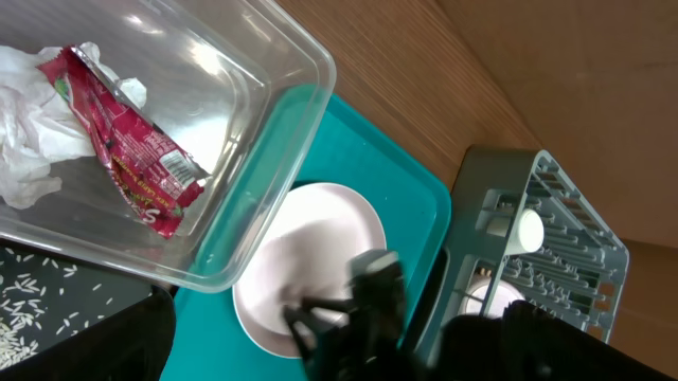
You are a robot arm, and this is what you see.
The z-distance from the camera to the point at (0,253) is 23 centimeters.
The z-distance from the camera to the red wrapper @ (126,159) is 24 centimeters.
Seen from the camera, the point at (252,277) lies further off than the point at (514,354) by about 25 centimeters.
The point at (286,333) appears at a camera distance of 37 centimeters.
